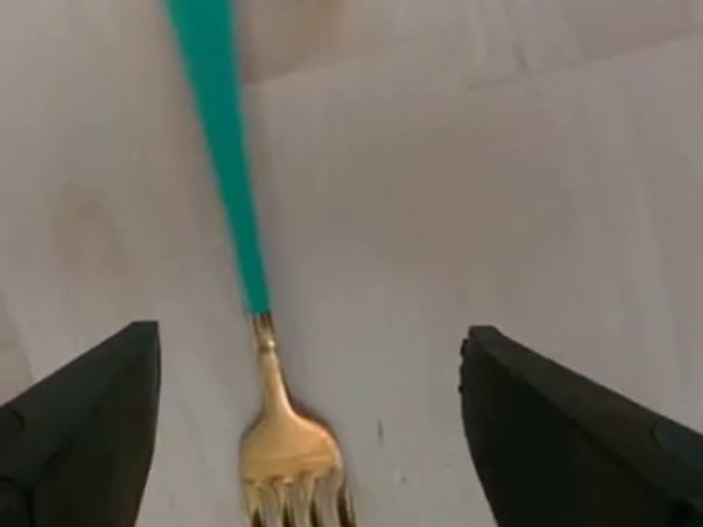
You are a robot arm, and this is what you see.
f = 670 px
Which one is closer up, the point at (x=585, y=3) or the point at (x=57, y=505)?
The point at (x=57, y=505).
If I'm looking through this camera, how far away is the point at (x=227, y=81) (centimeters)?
11.7 centimetres.
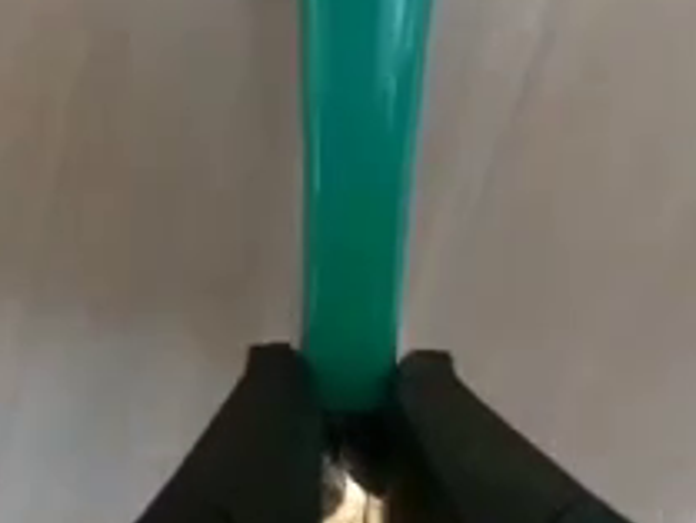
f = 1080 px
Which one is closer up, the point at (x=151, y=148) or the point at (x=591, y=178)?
The point at (x=151, y=148).
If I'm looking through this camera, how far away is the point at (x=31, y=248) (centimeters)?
10.8 centimetres.
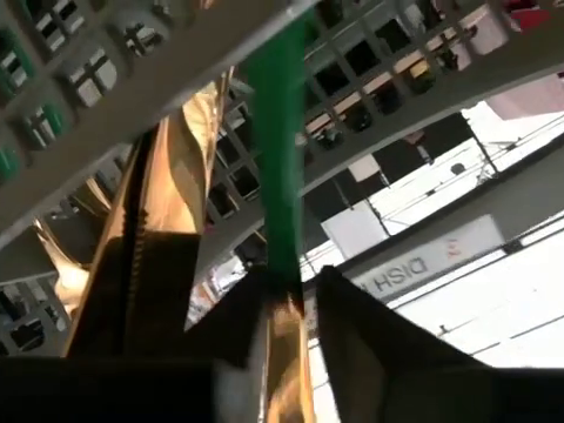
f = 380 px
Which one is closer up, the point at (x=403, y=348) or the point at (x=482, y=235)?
The point at (x=403, y=348).
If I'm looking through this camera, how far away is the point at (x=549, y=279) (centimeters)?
304.7 centimetres.
